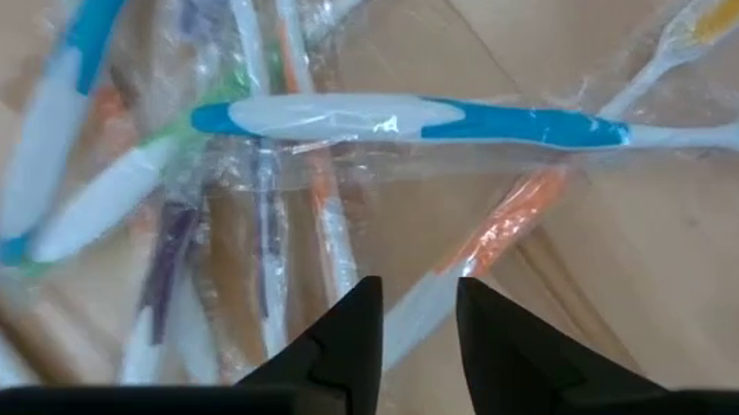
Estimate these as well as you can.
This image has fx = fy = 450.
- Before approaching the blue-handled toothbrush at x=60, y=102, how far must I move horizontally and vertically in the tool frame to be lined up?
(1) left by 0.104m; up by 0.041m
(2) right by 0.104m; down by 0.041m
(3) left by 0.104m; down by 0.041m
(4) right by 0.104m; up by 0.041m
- (1)
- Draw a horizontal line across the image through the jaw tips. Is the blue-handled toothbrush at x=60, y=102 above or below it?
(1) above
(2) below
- (1)
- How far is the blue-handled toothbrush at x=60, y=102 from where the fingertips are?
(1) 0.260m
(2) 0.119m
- (2)
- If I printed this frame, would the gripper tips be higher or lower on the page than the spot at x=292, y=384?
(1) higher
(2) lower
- (1)
